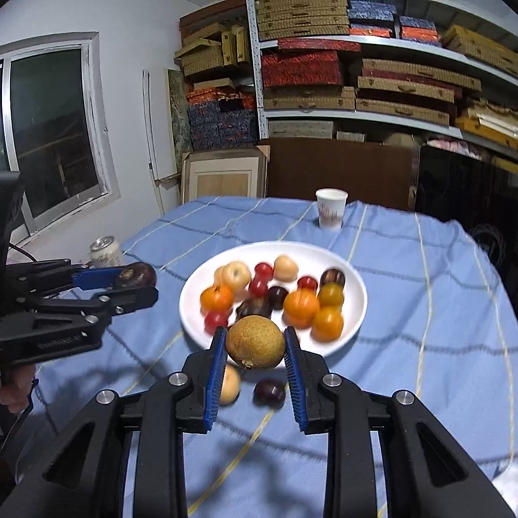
Which of the round tan fruit seen at (254, 342) or the paper cup could a straight wire from the camera reach only using the longer length?
a: the paper cup
b: the round tan fruit
a
Taking the top-left corner as the origin, which would have the minimum y pixel coordinate, the paper cup or the round tan fruit seen at (254, 342)?
a: the round tan fruit
b: the paper cup
b
A person stands across from the camera looking straight at it. To that person, is the pale fruit seen at (230, 385) on the right or left side of the paper cup?
a: left
b: right
b
In the camera view, does sliding the pale fruit seen at (230, 385) toward the paper cup mean moving it left or right?
a: left
b: right
b
The paper cup is smaller than the round tan fruit seen at (254, 342) in real life: false or true?
a: true
b: false
b
Of the flat dark brown fruit seen at (135, 275) or the small dark fruit seen at (269, 393), which would a left-moving sweep hit last?
a: the small dark fruit
b: the flat dark brown fruit
b
